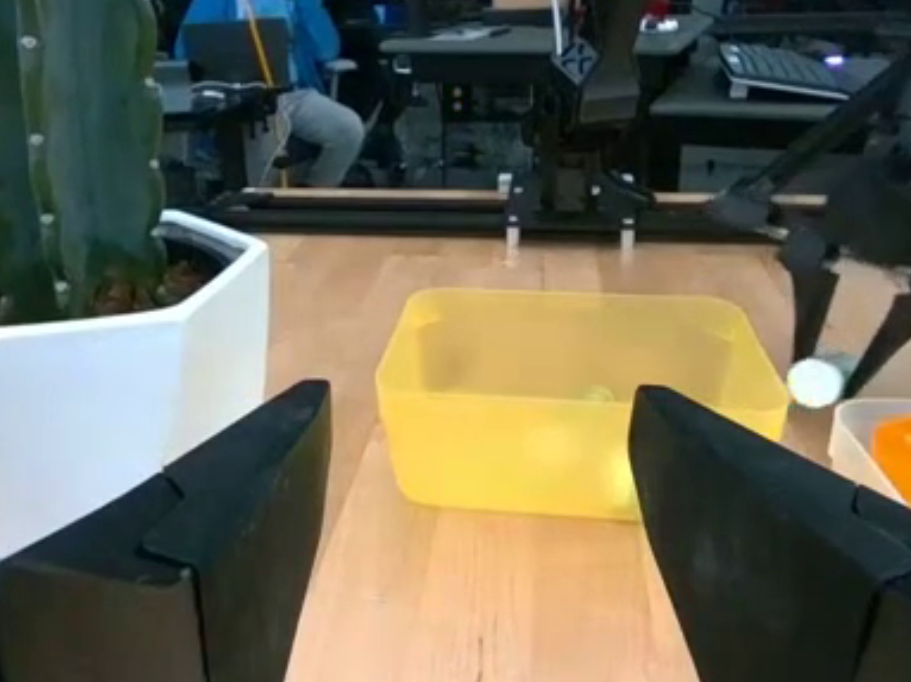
so is the yellow plastic bin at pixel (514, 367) left of the tool tip or what -> no
how far do I still have to push forward to be even with the yellow plastic bin
Use meters. No need to be exact. -> Along the gripper's pointing direction, the yellow plastic bin lies ahead of the fingertips by 0.33 meters.
